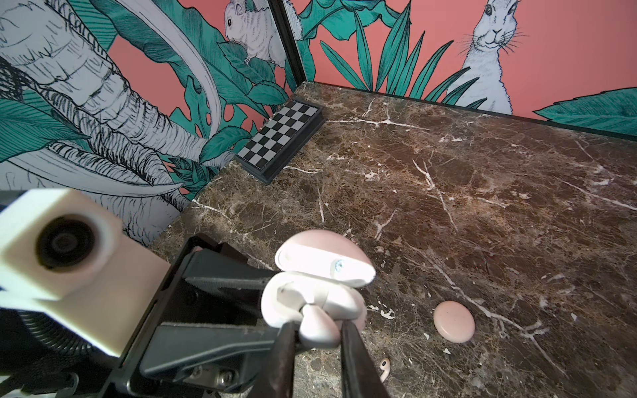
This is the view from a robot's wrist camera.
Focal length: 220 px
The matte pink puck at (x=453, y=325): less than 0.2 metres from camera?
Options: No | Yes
No
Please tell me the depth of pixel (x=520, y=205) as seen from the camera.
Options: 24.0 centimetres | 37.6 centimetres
37.6 centimetres
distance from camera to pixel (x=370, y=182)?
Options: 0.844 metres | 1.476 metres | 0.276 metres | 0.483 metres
0.483 metres
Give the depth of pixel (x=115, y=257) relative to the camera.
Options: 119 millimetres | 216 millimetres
119 millimetres
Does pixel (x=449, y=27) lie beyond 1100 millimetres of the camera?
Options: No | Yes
No
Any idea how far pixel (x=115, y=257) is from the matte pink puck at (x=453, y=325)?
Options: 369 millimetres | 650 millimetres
369 millimetres
